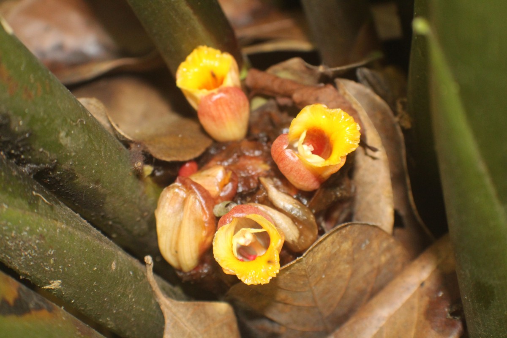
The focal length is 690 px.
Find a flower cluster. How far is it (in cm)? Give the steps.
Location: (218, 182)
Endpoints: (224, 271), (234, 60)
Apparent size = sqrt((234 - 224)^2 + (271 - 60)^2) = 211 px
Physical size ≈ 5.9 cm
Depth = focal length * physical size / apparent size = 690 * 5.9 / 211 = 19.3 cm
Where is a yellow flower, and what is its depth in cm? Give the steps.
Location: (215, 93)
Endpoints: (195, 48), (236, 140)
Apparent size = sqrt((236 - 195)^2 + (140 - 48)^2) = 101 px
Physical size ≈ 3.1 cm
Depth = focal length * physical size / apparent size = 690 * 3.1 / 101 = 21.2 cm
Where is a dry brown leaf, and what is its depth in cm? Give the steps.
Location: (395, 160)
Endpoints: (357, 83), (423, 246)
Apparent size = sqrt((423 - 357)^2 + (246 - 83)^2) = 176 px
Physical size ≈ 5.6 cm
Depth = focal length * physical size / apparent size = 690 * 5.6 / 176 = 22.0 cm
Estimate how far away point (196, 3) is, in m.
0.206
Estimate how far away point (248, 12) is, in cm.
27.2
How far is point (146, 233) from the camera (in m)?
0.205
